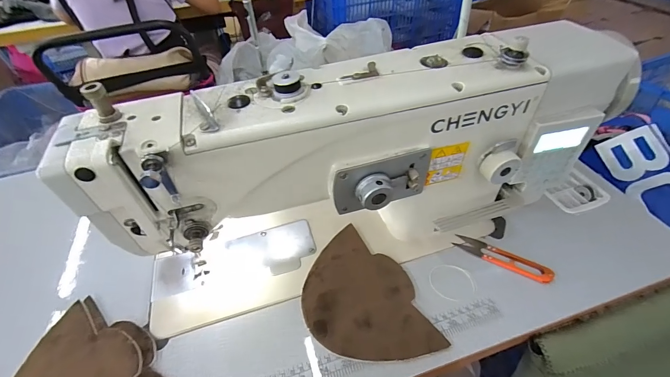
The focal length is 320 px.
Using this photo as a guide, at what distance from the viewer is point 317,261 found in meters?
0.425

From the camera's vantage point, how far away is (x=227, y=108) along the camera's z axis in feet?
0.938

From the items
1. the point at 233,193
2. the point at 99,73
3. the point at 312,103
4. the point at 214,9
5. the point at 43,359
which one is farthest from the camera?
the point at 214,9

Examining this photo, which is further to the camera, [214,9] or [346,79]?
[214,9]

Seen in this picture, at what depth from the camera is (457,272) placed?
410 millimetres

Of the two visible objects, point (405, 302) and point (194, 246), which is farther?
point (405, 302)

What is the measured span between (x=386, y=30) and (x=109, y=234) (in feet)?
3.552

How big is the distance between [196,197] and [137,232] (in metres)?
0.080

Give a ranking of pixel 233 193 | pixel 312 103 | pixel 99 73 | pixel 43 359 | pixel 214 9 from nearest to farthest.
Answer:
pixel 312 103
pixel 233 193
pixel 43 359
pixel 99 73
pixel 214 9

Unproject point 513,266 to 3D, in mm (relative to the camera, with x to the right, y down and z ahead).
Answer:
(224, 99, 404)

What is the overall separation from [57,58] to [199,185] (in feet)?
8.021

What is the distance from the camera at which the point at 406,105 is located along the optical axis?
0.931ft

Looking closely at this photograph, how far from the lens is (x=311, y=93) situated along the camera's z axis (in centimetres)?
29.7

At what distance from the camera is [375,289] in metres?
0.396

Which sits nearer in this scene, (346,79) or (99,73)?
(346,79)

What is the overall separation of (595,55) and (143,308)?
59.7 cm

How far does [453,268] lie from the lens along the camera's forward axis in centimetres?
41.4

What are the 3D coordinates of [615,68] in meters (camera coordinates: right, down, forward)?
(0.294, -0.126, 0.337)

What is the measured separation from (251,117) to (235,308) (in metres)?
0.251

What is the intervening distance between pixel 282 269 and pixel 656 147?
2.081 feet

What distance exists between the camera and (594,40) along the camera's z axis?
1.138 ft

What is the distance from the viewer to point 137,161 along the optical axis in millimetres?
256

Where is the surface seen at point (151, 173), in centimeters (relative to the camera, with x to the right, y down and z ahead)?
(-14.0, -1.1, 24.5)
